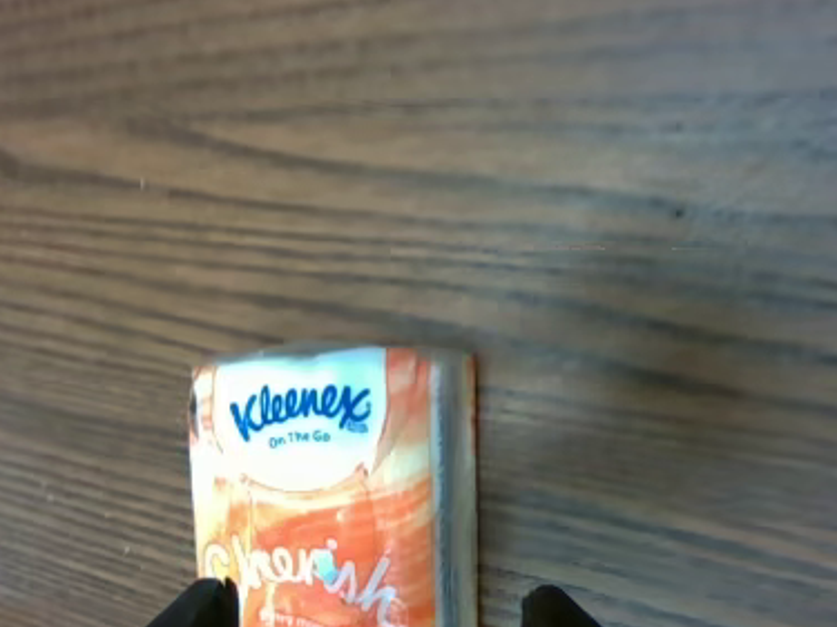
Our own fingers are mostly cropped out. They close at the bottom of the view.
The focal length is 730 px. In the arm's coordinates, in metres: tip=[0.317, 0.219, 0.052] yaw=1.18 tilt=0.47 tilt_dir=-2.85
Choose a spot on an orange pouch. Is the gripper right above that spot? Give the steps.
Orange pouch: at (333, 431)
Going straight down, the gripper lands at: (450, 533)
Error right in the image ≈ -0.021 m
Error up in the image ≈ 0.019 m
Image right, in the arm's axes = (cos(yaw), sin(yaw)) = (cos(1.18), sin(1.18)) = (0.381, 0.925)
Image up, in the arm's axes = (-sin(yaw), cos(yaw)) = (-0.925, 0.381)
Move = error right × image right + error up × image up = -0.021 × (0.381, 0.925) + 0.019 × (-0.925, 0.381) = (-0.026, -0.012) m
Target = tip + move = (0.317, 0.219) + (-0.026, -0.012) = (0.291, 0.207) m
Length of the move = √((-0.026)² + (-0.012)²) = 0.029 m
Lined up (within 0.02 m)? 0.029 ≥ 0.02, so no
